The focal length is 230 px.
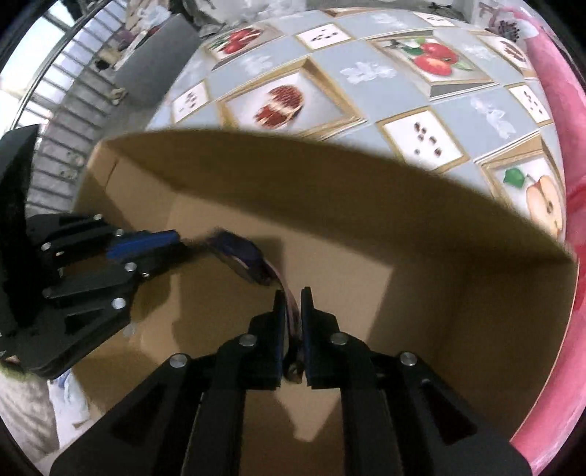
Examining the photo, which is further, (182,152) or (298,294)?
(298,294)

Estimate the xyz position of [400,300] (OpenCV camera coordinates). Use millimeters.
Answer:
(84, 45, 155)

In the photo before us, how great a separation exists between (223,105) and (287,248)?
201 millimetres

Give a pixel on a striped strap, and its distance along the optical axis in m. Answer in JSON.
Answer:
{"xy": [241, 258], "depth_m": 0.133}

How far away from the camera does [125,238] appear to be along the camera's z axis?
12.7 centimetres

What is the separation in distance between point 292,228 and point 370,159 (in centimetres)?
11.9

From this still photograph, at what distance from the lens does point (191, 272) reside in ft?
0.69

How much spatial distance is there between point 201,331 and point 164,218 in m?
0.12

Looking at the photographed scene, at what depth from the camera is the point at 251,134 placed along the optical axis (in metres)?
0.09

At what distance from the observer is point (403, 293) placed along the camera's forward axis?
0.508 feet

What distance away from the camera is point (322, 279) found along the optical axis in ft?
0.57

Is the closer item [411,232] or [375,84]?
[411,232]

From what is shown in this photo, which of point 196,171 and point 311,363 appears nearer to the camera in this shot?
point 311,363

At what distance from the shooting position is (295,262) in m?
0.18

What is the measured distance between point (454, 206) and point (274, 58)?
29.3 centimetres

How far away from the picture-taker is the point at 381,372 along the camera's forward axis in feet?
0.21

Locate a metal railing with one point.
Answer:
(65, 92)

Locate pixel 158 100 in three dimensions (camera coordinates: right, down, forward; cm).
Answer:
(-85.3, -91.0, 105.2)

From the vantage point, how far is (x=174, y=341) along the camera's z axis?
8.19 inches
